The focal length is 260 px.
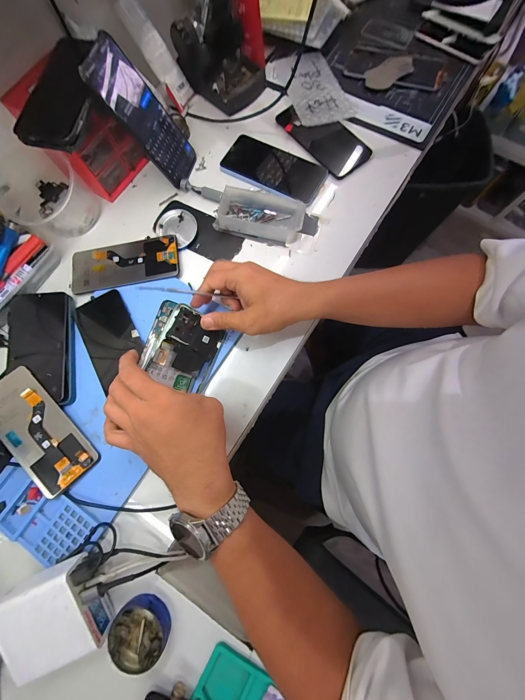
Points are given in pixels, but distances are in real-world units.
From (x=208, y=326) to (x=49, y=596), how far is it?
0.322 metres

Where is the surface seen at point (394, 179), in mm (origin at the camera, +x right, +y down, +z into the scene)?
(214, -276, 430)

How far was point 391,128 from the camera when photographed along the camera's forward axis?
0.456 meters

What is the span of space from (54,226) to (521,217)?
66.51 inches

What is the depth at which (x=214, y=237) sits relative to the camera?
41.9 cm

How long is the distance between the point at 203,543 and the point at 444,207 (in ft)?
3.640

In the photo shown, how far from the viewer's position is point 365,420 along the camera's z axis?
1.131 feet

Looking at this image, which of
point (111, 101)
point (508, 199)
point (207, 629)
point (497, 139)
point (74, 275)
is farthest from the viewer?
point (508, 199)

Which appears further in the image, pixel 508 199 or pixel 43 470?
pixel 508 199

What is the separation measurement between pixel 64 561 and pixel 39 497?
83mm

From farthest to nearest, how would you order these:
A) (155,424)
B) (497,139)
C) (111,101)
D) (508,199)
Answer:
(508,199), (497,139), (111,101), (155,424)

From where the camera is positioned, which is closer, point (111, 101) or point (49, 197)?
point (111, 101)

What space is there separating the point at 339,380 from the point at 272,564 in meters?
0.336

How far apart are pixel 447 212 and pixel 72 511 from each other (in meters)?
1.226

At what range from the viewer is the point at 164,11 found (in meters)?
0.456

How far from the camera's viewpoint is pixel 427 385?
0.303 metres

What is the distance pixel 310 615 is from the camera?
0.767ft

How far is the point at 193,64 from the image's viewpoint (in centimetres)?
44.2

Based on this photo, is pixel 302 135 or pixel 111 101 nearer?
pixel 111 101

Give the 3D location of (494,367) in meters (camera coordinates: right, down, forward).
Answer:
(0.222, 0.017, 0.253)

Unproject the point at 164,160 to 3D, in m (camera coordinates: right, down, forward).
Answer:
(-0.151, -0.292, 0.409)

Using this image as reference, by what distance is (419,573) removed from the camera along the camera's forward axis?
7.96 inches

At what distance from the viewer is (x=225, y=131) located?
47.9 centimetres
